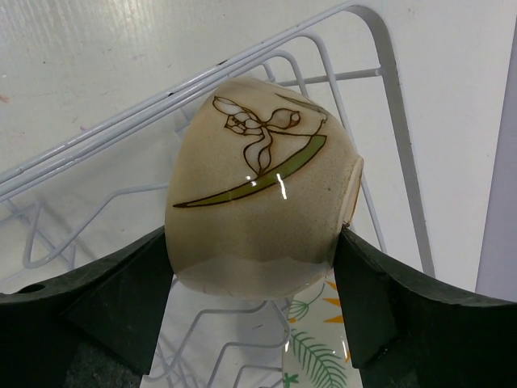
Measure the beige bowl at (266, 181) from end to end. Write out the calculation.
Actual size ~ 9.3 cm
Opposite edges: (232, 295), (293, 92)
Size in pixels = sqrt((293 - 232)**2 + (295 - 92)**2) = 212 px
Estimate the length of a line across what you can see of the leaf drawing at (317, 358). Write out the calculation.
Actual size ~ 2.1 cm
Opposite edges: (302, 367), (331, 350)
Size in pixels = sqrt((331 - 302)**2 + (367 - 350)**2) = 34 px
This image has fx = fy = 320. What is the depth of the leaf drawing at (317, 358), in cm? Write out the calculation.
Depth = focal length * actual size / size in pixels = 320 * 2.1 / 34 = 19.8 cm
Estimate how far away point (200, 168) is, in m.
0.122
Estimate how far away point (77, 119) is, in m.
0.194
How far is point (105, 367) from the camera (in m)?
0.084
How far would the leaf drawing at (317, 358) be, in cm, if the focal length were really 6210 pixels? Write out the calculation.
Depth = focal length * actual size / size in pixels = 6210 * 2.1 / 34 = 383.6 cm
